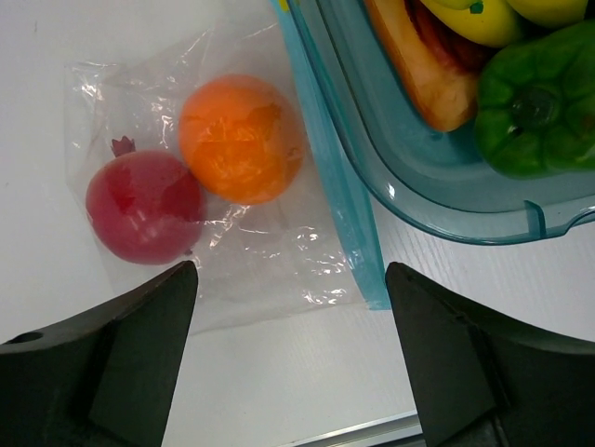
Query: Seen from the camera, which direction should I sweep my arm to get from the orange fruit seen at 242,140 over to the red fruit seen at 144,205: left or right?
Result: left
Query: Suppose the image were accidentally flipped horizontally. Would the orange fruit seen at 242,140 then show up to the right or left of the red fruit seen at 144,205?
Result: left
